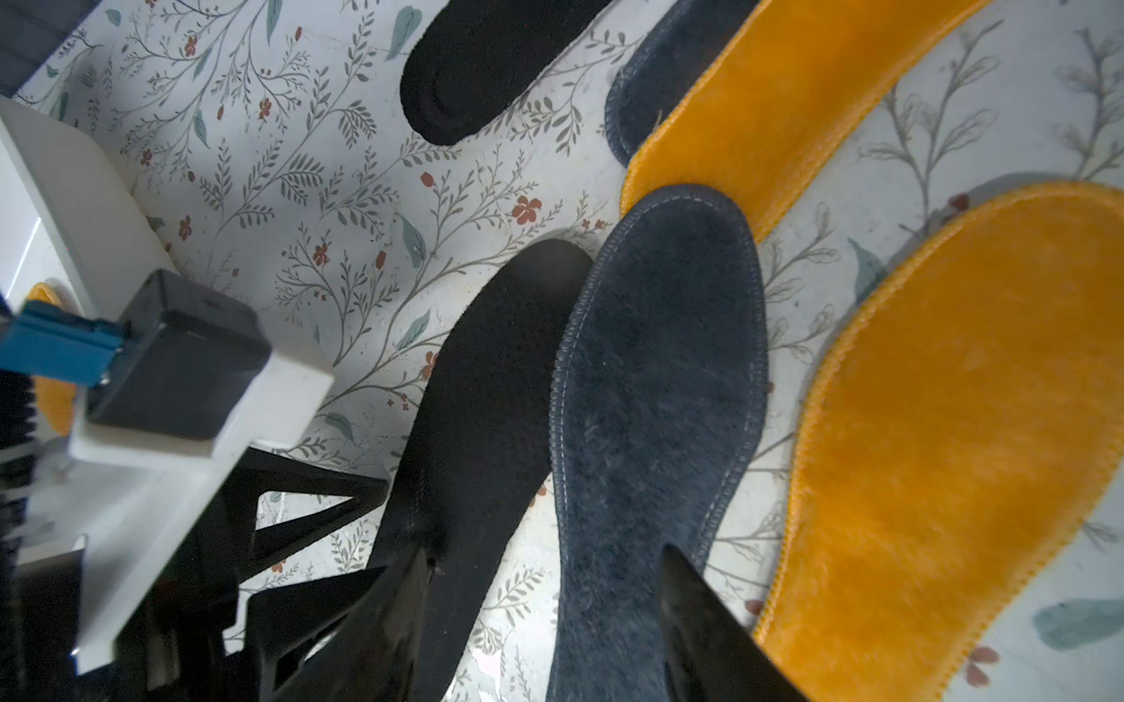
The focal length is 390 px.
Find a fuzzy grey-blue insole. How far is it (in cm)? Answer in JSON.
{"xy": [657, 364], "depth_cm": 16.1}
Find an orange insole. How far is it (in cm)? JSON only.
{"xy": [942, 426], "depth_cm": 13.0}
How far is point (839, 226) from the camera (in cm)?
14.9
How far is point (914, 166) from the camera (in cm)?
14.1
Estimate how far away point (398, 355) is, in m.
0.221
